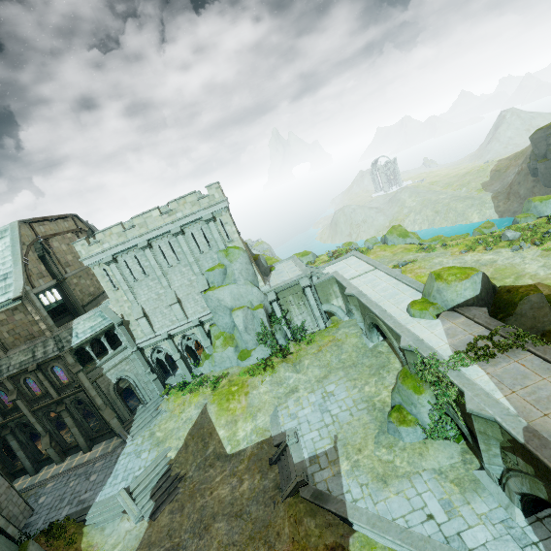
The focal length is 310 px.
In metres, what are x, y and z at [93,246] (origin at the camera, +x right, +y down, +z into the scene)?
(-16.14, -2.52, 27.66)

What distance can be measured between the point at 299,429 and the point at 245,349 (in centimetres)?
1000

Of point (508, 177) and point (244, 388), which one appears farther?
point (508, 177)

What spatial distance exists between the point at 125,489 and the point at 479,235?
1721 inches

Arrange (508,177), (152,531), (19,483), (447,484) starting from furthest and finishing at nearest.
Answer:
(508,177)
(19,483)
(152,531)
(447,484)

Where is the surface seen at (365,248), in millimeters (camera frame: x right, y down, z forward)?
(13884, -4091, 47855)

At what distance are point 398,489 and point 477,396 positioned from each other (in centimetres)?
663

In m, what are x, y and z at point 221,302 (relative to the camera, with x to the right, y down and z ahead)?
(-4.86, 2.43, 28.14)

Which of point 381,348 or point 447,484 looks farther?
point 381,348

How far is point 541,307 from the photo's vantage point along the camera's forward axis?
1648cm

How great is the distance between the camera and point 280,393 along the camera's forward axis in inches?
982

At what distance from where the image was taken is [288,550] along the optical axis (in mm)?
15338

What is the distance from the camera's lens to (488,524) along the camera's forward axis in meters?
12.5

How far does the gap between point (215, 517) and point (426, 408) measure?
542 inches

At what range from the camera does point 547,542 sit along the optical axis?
11.4 meters

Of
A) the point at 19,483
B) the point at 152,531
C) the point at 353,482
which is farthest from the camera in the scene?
the point at 19,483

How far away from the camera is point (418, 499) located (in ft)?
47.0

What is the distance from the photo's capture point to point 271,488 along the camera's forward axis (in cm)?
1876

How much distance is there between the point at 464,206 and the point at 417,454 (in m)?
63.0

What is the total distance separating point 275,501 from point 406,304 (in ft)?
47.0

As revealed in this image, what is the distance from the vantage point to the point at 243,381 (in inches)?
1054

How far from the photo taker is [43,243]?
30.1 metres

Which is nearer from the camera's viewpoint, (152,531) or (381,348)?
(152,531)
